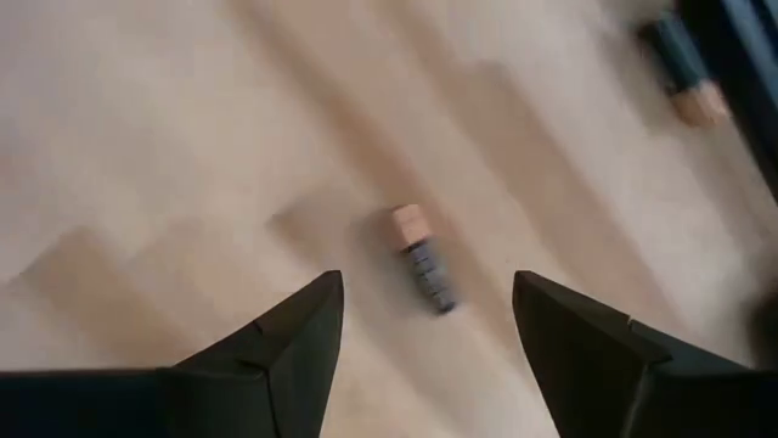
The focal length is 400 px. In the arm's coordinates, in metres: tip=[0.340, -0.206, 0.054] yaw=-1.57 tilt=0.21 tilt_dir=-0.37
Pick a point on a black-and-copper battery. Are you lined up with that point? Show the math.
Black-and-copper battery: pixel (415, 232)
Going straight down, the gripper lands at: (412, 242)
Error right in the picture ≈ 0.001 m
Error up in the picture ≈ 0.004 m
Picture right, in the arm's axes = (cos(yaw), sin(yaw)) = (cos(-1.57), sin(-1.57)) = (0.001, -1.000)
Picture up, in the arm's axes = (-sin(yaw), cos(yaw)) = (1.000, 0.001)
Move = error right · picture right + error up · picture up = 0.001 · (0.001, -1.000) + 0.004 · (1.000, 0.001) = (0.004, -0.001) m
New position = tip + move = (0.340, -0.206) + (0.004, -0.001) = (0.344, -0.207) m
Length of the move = √(0.004² + (-0.001)²) = 0.004 m
Lined up (within 0.02 m)? 0.004 < 0.02, so yes
